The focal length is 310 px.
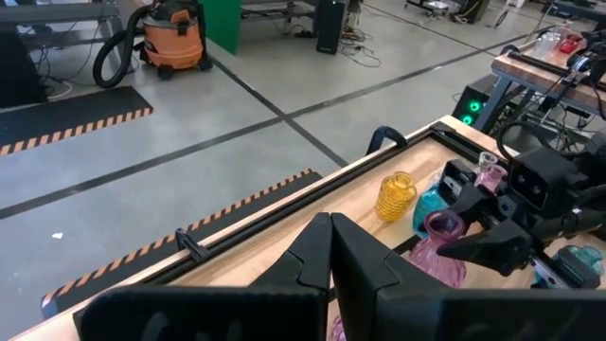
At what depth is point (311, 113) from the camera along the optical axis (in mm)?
2651

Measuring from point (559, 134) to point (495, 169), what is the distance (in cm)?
233.2

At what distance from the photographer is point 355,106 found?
2.843 m

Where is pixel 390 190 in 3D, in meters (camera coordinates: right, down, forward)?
(0.171, 0.036, 0.611)

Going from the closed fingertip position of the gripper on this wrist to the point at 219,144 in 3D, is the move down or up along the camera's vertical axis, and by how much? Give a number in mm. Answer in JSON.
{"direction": "up", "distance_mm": 219}

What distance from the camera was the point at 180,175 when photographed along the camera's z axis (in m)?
1.877

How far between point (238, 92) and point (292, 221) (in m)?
2.349

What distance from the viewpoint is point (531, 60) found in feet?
5.405

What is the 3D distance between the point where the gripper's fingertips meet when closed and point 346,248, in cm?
3.0

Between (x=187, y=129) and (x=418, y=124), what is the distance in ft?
6.434

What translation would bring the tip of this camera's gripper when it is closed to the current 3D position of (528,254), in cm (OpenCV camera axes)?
(20.2, 5.8, 17.8)

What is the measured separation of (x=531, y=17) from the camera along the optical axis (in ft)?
20.500

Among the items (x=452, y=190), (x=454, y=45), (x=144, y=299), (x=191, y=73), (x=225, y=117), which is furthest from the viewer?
(x=454, y=45)

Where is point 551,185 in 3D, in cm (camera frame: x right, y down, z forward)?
(22.4, 1.1, 27.6)

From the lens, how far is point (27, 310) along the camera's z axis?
1221 mm

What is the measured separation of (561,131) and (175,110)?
3.002 m

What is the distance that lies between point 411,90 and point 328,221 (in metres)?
3.489

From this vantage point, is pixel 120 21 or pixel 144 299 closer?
pixel 144 299

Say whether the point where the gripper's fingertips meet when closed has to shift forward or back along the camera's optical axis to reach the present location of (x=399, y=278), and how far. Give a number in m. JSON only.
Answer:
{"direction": "back", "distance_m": 0.048}

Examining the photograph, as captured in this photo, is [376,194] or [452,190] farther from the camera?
[376,194]

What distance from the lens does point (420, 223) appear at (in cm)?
61.6

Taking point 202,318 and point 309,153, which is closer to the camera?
point 202,318

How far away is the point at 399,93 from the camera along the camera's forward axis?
124.94 inches

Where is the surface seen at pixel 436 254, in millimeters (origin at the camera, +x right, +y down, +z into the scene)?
(133, 82, 307)

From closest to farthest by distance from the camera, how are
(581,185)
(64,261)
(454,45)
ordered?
1. (581,185)
2. (64,261)
3. (454,45)

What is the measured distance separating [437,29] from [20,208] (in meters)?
5.857

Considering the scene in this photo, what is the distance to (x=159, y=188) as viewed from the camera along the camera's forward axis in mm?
1782
